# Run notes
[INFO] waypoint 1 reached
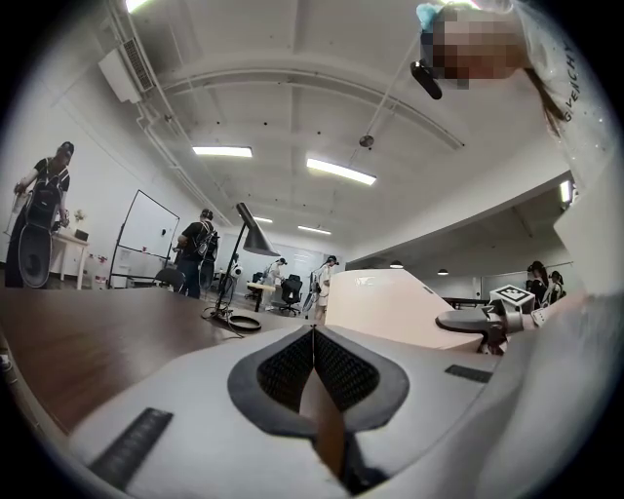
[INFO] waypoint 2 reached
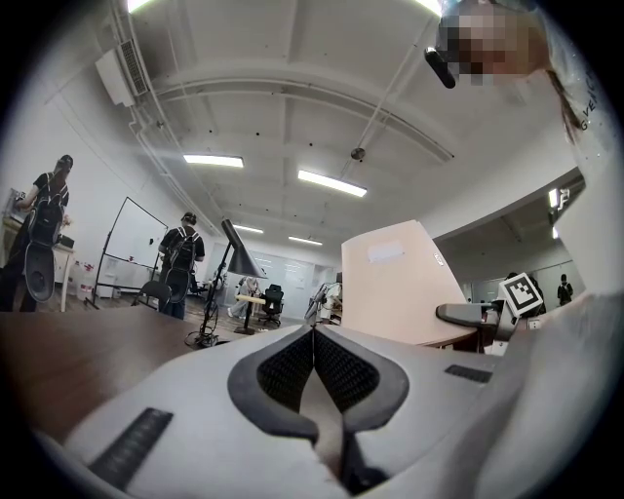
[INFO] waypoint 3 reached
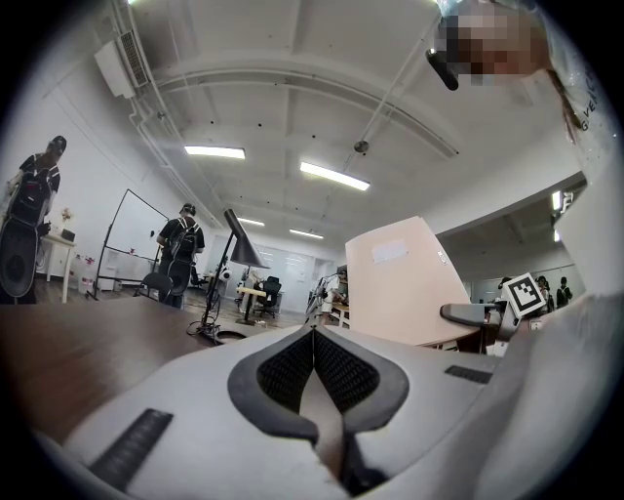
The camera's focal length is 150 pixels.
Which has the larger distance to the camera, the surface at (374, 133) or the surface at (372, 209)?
the surface at (372, 209)
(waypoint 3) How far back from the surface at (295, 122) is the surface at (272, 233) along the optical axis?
13.8ft
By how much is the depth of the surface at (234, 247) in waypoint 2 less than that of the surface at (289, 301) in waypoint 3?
17.9ft
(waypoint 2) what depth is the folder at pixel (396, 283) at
1.0ft
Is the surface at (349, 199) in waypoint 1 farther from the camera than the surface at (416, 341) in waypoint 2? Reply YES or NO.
YES
